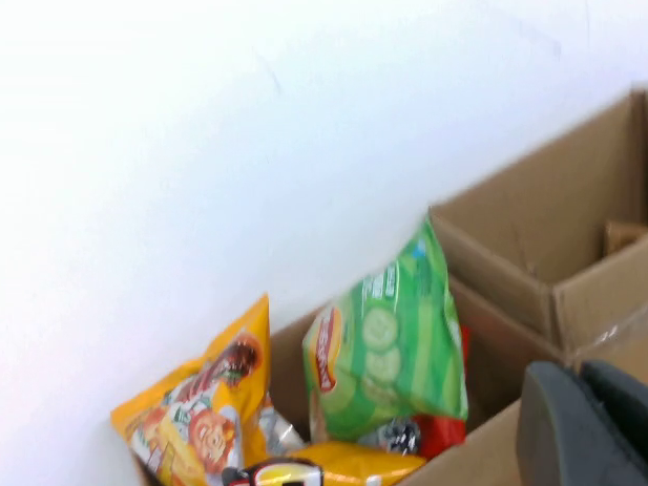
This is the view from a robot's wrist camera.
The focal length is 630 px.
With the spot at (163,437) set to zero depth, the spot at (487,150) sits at 17.3 centimetres.
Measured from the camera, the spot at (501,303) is 53.9 centimetres away.
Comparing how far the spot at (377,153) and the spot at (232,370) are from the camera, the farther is the spot at (377,153).
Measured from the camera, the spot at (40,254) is 49.5 centimetres away.
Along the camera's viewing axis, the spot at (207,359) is 49.8 centimetres out.
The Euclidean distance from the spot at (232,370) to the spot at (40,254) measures 18.0 centimetres.
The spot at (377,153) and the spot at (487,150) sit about 12.7 centimetres from each other.
